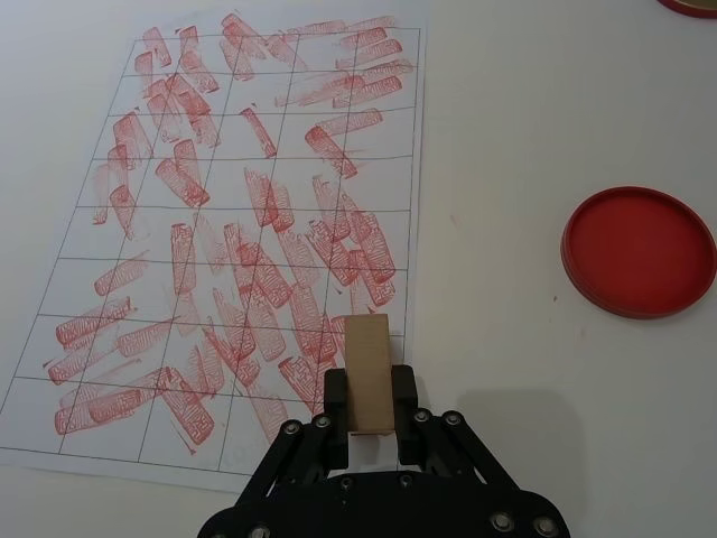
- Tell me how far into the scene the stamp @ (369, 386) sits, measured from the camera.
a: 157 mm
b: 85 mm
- a
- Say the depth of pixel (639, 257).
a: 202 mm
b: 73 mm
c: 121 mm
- a
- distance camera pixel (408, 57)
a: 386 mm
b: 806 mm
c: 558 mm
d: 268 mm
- d
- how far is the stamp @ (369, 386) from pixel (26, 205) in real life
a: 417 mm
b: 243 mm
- b
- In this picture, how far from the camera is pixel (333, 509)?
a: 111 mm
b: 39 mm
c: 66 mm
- a
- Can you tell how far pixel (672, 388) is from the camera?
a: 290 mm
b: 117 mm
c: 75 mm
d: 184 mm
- d
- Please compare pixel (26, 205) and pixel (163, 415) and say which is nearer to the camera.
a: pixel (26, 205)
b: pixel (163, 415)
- b
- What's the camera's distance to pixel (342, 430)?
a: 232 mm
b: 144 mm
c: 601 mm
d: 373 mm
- b
